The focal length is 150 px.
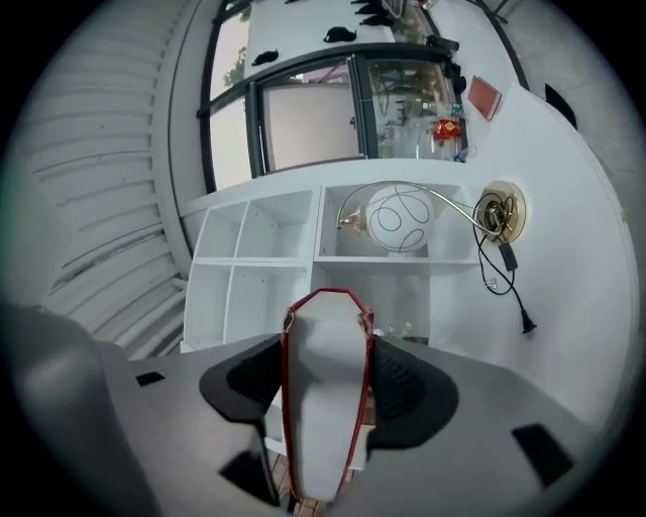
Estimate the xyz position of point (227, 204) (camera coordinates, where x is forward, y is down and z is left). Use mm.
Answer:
(662, -270, 487)

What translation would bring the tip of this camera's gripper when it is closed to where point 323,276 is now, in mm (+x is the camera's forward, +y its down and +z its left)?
(466, 13, 0)

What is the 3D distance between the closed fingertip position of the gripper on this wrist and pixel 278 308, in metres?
0.69

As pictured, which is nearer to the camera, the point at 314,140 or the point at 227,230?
the point at 227,230

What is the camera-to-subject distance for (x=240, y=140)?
45.13 inches

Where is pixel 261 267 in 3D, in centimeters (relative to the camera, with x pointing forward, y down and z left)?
(52.6, 3.1, 22.9)

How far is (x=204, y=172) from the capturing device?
1.25 m

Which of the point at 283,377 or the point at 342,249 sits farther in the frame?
the point at 342,249

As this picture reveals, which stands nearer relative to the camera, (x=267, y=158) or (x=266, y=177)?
(x=266, y=177)

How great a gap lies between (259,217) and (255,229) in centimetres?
6.7

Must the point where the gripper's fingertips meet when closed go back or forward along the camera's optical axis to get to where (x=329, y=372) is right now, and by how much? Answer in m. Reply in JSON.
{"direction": "back", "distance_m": 0.019}

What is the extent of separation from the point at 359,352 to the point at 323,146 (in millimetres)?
1401

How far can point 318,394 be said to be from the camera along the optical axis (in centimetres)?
8.5

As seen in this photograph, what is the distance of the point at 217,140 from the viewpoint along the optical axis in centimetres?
117.9

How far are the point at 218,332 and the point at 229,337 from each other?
356mm

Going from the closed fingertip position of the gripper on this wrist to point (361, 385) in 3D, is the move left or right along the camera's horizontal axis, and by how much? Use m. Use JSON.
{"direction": "right", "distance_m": 0.031}

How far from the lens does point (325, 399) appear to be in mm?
84

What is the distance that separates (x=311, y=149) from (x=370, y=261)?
1.17 meters

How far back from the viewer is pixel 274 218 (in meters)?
0.77

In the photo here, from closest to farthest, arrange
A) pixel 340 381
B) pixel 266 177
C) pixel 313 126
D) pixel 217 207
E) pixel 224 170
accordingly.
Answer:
pixel 340 381
pixel 217 207
pixel 266 177
pixel 313 126
pixel 224 170

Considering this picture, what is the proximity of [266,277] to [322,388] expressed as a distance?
725mm

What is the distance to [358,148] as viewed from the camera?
3.020 ft

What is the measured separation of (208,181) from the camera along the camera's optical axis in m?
1.30

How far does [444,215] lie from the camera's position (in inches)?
21.72

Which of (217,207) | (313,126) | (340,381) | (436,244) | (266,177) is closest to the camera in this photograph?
(340,381)

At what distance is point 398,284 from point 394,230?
1.449ft

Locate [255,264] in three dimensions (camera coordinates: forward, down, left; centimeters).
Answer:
(52.2, 2.0, 25.1)
